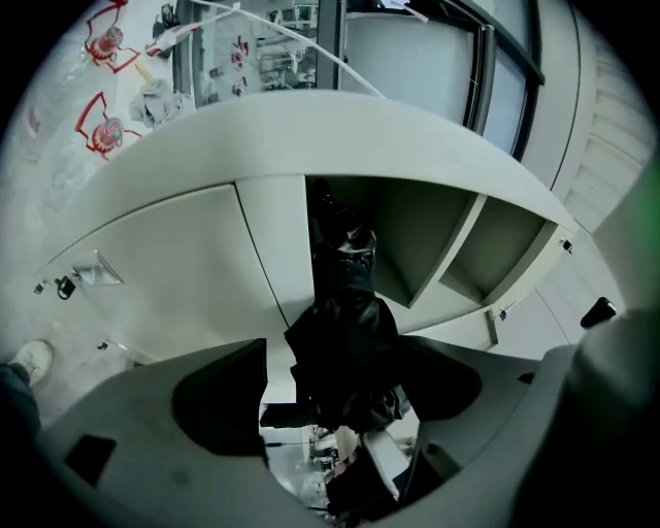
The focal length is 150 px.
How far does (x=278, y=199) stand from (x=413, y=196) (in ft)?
0.887

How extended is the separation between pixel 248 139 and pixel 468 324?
46.6 centimetres

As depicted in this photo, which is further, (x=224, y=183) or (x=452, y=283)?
(x=452, y=283)

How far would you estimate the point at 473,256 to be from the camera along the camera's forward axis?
12.56 inches

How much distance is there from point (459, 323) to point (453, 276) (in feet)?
0.504

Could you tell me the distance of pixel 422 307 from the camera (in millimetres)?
302

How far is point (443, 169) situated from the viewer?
6.0 cm

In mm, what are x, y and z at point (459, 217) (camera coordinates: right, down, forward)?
(158, -57, 157)

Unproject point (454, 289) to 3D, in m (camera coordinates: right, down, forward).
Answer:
(0.325, 0.070, 0.349)

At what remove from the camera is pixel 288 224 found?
2.73 inches

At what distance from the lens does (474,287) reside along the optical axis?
314mm

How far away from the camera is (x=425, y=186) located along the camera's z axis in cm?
21.5

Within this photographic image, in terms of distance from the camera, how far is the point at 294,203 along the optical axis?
2.52 inches

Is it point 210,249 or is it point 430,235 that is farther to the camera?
point 430,235

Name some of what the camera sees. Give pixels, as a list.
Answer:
- umbrella (344,329)

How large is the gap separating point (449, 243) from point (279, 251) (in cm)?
21.0

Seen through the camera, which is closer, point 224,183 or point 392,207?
point 224,183

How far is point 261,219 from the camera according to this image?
6.6 cm
